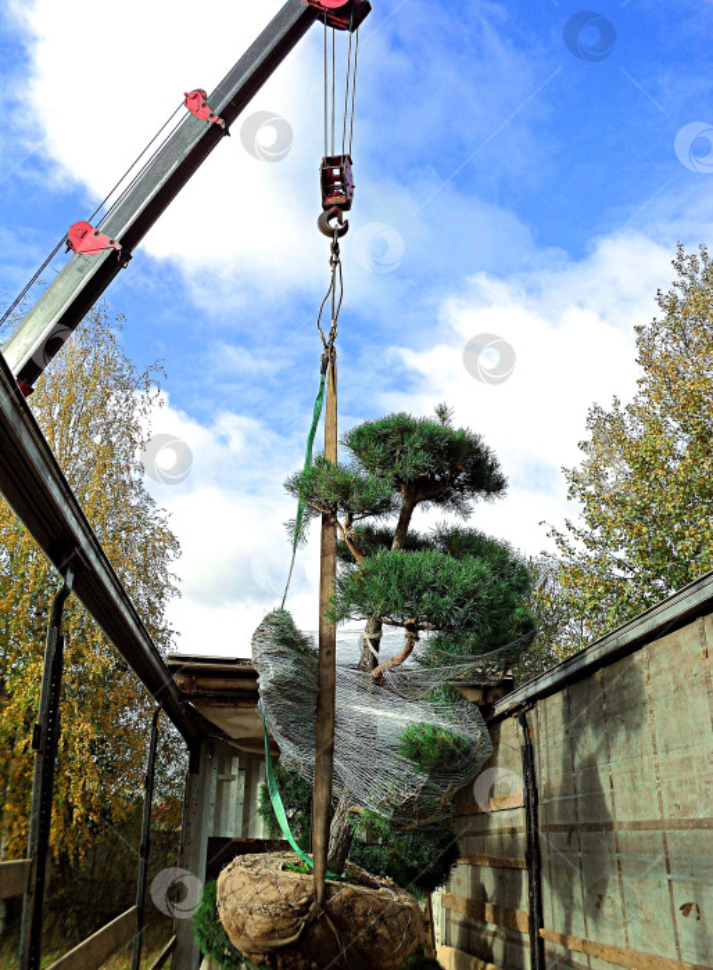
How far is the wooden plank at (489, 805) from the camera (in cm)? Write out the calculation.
Endpoints: (454, 809), (523, 799)
Physical span ≈ 35.0 cm
Apparent span = √((523 - 454)² + (809 - 799)²) = 70 px
Focal length ≈ 800 px
Depth = focal length · physical span / apparent span = 800 · 35.0 / 70 = 400.0 cm
